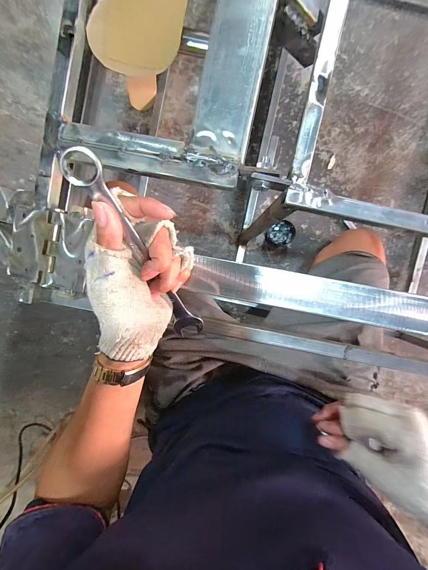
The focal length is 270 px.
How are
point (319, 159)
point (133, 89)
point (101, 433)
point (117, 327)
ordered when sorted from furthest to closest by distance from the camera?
point (319, 159) → point (133, 89) → point (101, 433) → point (117, 327)

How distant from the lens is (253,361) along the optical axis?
1.403 ft

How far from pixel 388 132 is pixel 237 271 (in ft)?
2.284

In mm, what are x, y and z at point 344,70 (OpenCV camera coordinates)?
(326, -536, 677)

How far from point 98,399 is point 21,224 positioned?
210mm

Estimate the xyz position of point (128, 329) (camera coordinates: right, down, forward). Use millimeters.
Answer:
(-72, 37, 227)

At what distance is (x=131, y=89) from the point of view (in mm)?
625

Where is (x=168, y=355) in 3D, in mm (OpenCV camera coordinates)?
(-69, 106, 413)

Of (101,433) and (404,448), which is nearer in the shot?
(404,448)

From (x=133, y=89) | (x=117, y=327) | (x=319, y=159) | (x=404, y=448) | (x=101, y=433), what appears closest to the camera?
(x=117, y=327)

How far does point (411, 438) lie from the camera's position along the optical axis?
0.254 m

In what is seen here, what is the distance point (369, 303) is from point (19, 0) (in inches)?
38.04

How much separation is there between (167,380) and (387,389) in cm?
66.0

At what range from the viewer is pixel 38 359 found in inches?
28.61

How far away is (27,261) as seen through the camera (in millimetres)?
305

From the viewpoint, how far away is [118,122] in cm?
66.3

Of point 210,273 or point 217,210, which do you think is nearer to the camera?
point 210,273

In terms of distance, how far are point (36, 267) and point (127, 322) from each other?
0.529ft

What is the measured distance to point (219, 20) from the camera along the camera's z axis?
270 mm

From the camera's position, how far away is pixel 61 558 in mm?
227

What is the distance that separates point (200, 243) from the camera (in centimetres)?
70.9

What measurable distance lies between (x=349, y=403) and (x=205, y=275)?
0.676 feet

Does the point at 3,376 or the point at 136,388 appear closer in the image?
the point at 136,388
